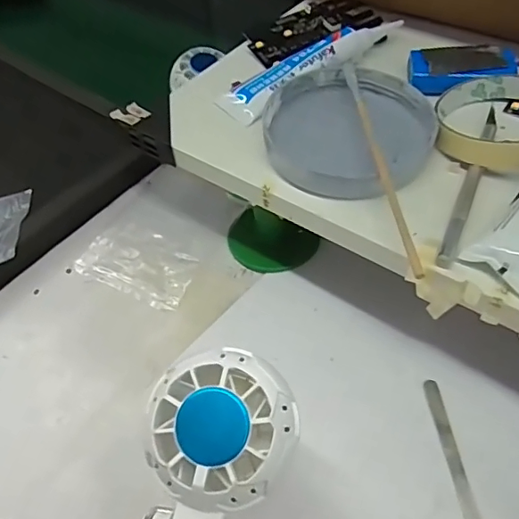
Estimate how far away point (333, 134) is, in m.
0.294
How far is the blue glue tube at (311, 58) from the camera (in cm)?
35.7
